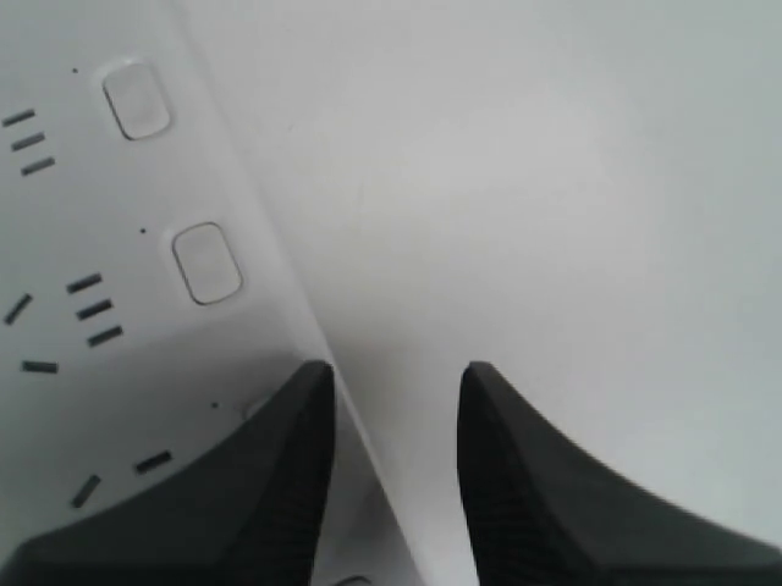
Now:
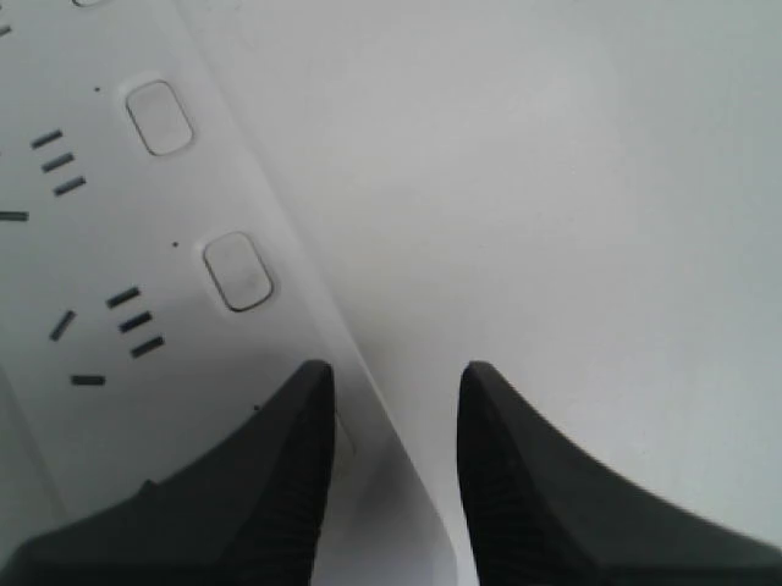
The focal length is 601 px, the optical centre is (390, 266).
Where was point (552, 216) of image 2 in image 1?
[613, 362]
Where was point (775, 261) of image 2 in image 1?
out of view
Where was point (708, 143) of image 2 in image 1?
[775, 291]
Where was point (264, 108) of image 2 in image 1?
[317, 236]
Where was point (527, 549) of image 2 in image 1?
on the gripper
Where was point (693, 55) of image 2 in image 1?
[761, 197]
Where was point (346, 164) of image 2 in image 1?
[398, 297]
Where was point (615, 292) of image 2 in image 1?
[678, 449]
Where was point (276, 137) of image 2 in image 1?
[329, 268]
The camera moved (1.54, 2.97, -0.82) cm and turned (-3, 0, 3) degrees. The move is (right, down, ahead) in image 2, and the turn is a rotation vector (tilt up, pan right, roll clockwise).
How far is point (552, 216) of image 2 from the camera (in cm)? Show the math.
Match in image 1: (613, 362)
Lens distortion: small
Without the rotation = (613, 362) rotated by (3, 0, -3) degrees = (615, 318)
Shift in y = 318 - 216 = 102 px
Pixels from centre = 318 - 266 = 52 px
Depth = (focal length * move down - pixels from centre * move ahead) / shift = (601 * 2.97 - 52 * (-0.82)) / 102 = (1784.97 - (-42.64)) / 102 = 1827.61 / 102 = 17.9 cm
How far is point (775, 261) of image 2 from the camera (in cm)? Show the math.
Match in image 1: out of view, so can't triangulate
Depth: about 18.2 cm
